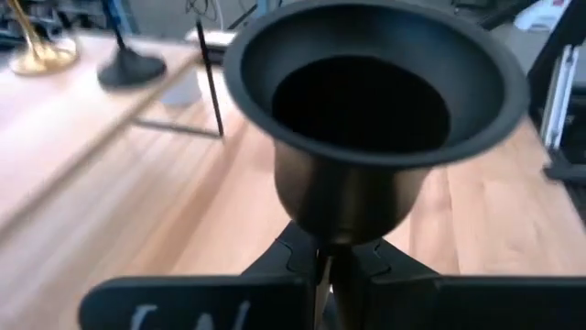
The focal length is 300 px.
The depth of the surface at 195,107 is 20.8 in.
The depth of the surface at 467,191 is 15.5 in.
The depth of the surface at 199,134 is 18.7 in.
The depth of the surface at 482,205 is 14.8 in.
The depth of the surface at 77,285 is 11.7 in.
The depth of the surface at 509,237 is 13.5 in.
